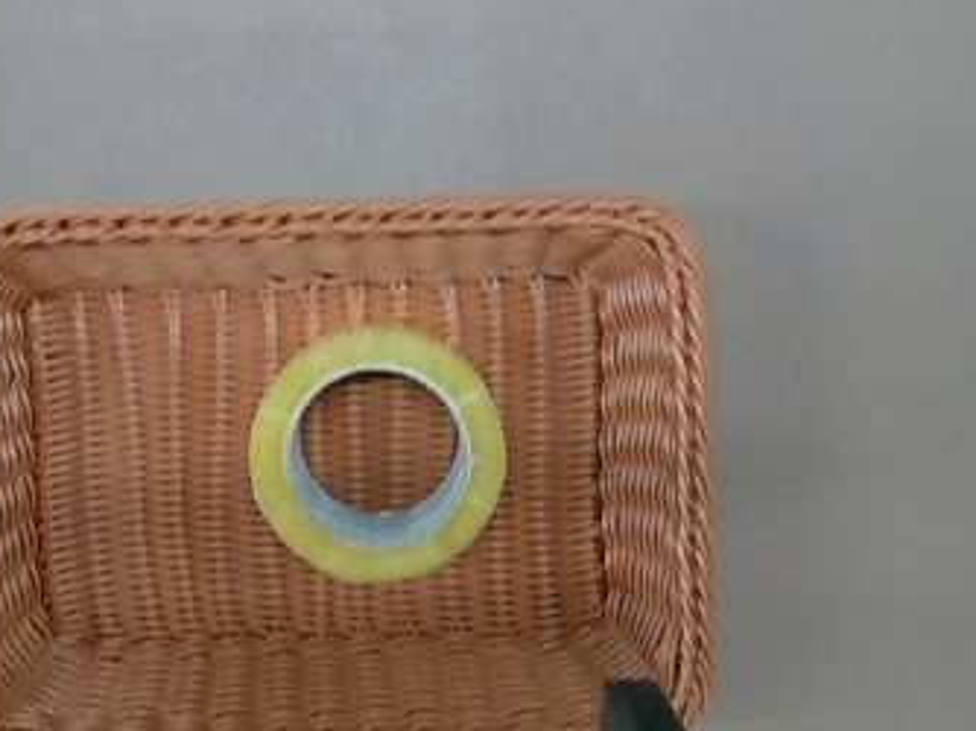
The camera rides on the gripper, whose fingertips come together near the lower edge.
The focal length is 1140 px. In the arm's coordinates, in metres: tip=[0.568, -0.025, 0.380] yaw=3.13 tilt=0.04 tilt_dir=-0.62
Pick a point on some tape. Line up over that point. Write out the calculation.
Tape: pixel (363, 545)
Where the gripper would land: (346, 373)
Gap right in the image ~ 0.007 m
Gap up in the image ~ -0.076 m
Image right, in the arm's axes = (cos(yaw), sin(yaw)) = (cos(3.13), sin(3.13)) = (-1.000, 0.012)
Image up, in the arm's axes = (-sin(yaw), cos(yaw)) = (-0.012, -1.000)
Move = gap right * image right + gap up * image up = 0.007 * (-1.000, 0.012) + (-0.076) * (-0.012, -1.000) = (-0.006, 0.076) m
New position = tip + move = (0.568, -0.025) + (-0.006, 0.076) = (0.562, 0.051) m
Length of the move = sqrt((-0.006)**2 + 0.076**2) = 0.076 m
Lined up already (within 0.02 m)? 0.076 >= 0.02, so no
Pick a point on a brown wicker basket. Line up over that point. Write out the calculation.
Brown wicker basket: pixel (121, 615)
Where the gripper would land: (346, 373)
Gap right in the image ~ -0.113 m
Gap up in the image ~ -0.124 m
Image right, in the arm's axes = (cos(yaw), sin(yaw)) = (cos(3.13), sin(3.13)) = (-1.000, 0.012)
Image up, in the arm's axes = (-sin(yaw), cos(yaw)) = (-0.012, -1.000)
Move = gap right * image right + gap up * image up = -0.113 * (-1.000, 0.012) + (-0.124) * (-0.012, -1.000) = (0.114, 0.123) m
New position = tip + move = (0.568, -0.025) + (0.114, 0.123) = (0.682, 0.098) m
Length of the move = sqrt(0.114**2 + 0.123**2) = 0.168 m
Lined up already (within 0.02 m)? 0.168 >= 0.02, so no
